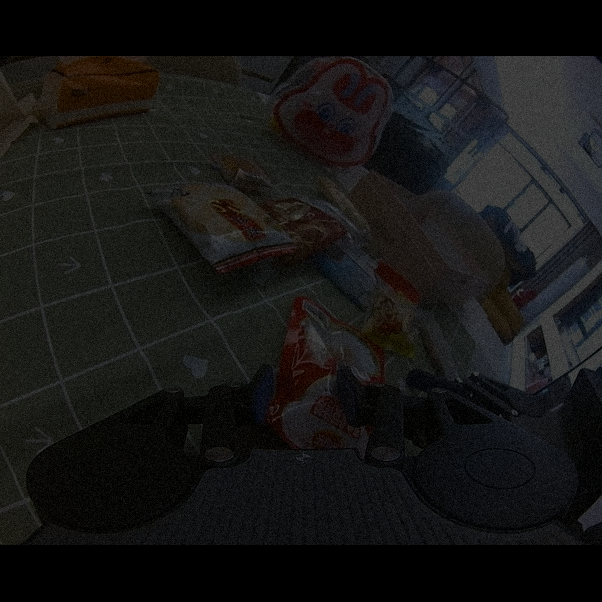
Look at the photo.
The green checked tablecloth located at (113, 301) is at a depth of 0.141 metres.
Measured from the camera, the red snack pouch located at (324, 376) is 0.151 metres away.
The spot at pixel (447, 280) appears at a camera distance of 0.314 metres.
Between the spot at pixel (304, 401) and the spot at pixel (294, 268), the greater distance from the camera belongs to the spot at pixel (294, 268).
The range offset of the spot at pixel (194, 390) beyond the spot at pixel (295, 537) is 0.102 metres.
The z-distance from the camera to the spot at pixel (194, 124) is 0.328 metres.
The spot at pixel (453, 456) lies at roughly 0.055 metres from the camera.
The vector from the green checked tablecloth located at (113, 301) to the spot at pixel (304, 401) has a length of 0.125 metres.
